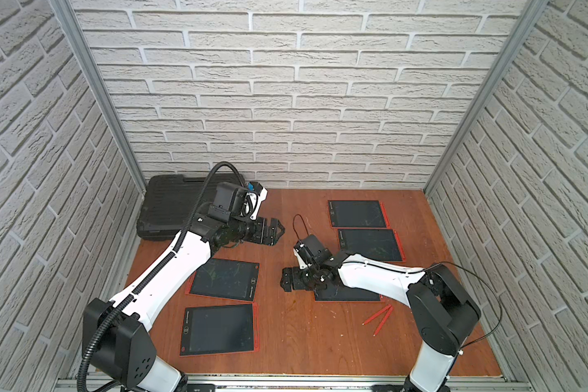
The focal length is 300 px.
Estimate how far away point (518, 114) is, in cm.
81.7
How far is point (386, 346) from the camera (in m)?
0.844
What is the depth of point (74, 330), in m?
0.846
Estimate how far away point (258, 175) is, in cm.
122.4
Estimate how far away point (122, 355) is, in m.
0.420
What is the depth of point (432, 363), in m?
0.574
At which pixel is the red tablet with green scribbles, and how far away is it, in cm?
(386, 243), 107.2 cm
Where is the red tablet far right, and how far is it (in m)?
(343, 212), 1.158 m
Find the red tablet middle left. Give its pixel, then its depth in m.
(238, 280), 0.967 m
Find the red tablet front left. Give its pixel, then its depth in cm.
(214, 329), 135.8 cm
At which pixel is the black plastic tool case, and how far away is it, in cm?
(169, 202), 108.7 cm
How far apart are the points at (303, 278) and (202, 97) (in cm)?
65.5
